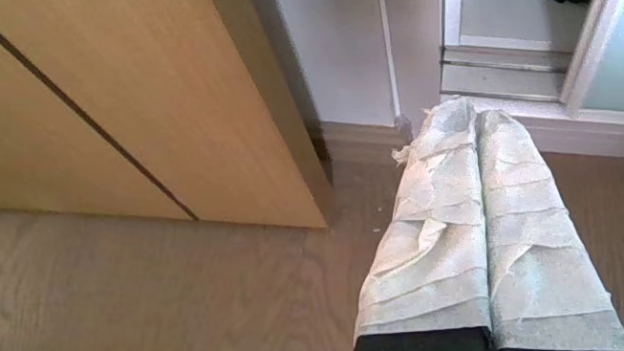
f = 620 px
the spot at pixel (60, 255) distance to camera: 80.2 centimeters
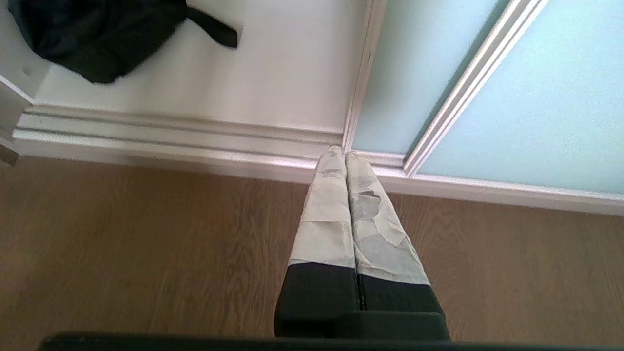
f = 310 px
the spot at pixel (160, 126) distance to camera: 72.2 centimeters
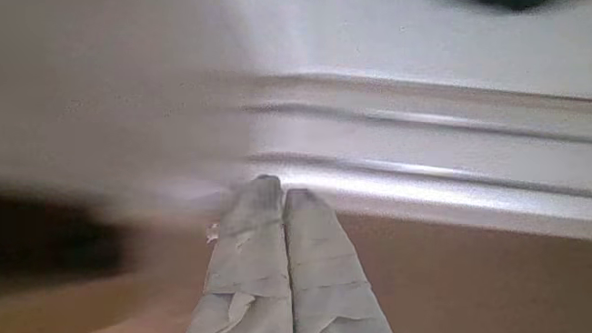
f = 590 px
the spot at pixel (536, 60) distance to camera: 50.4 centimeters
